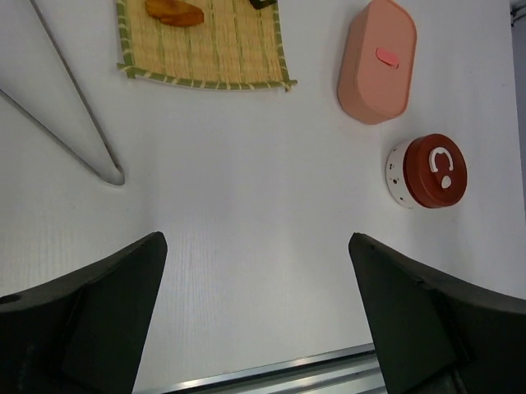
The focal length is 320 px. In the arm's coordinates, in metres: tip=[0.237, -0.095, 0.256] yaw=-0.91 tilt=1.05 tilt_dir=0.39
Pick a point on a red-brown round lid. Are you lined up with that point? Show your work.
Red-brown round lid: pixel (436, 171)
Going straight down, the gripper lands at: (173, 239)
Gap right in the image ≈ 0.368 m
Gap up in the image ≈ 0.104 m
Image right, in the arm's axes = (cos(yaw), sin(yaw)) = (cos(-0.91), sin(-0.91)) = (0.614, -0.790)
Image up, in the arm's axes = (-sin(yaw), cos(yaw)) = (0.790, 0.614)
Move = gap right × image right + gap up × image up = 0.368 × (0.614, -0.790) + 0.104 × (0.790, 0.614) = (0.308, -0.227) m
Goal = tip + move = (0.237, -0.095) + (0.308, -0.227) = (0.545, -0.322) m
Length of the move = √(0.308² + (-0.227)²) = 0.383 m
Lined up (within 0.02 m)? 0.383 ≥ 0.02, so no
